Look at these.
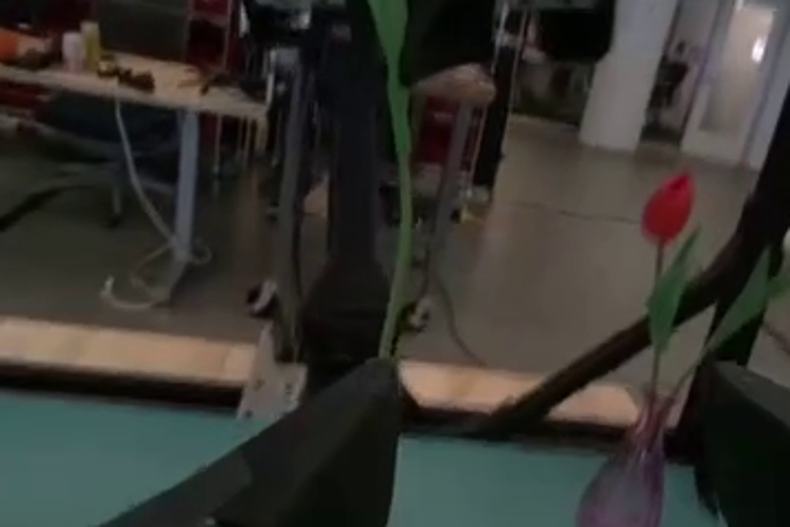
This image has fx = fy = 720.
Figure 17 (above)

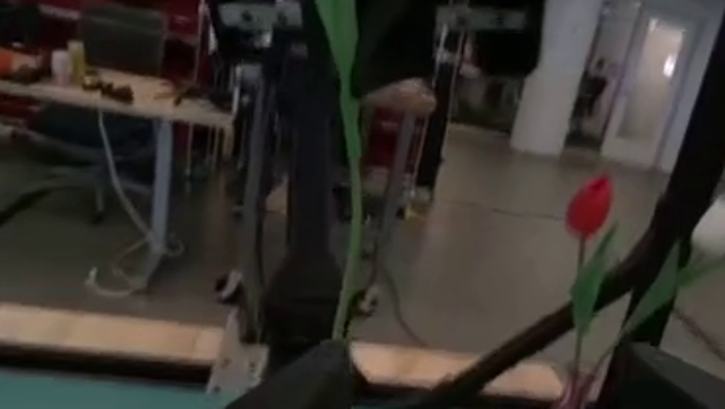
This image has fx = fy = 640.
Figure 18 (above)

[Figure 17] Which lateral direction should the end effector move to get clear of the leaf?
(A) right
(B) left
(B)
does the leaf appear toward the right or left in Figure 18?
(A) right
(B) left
(A)
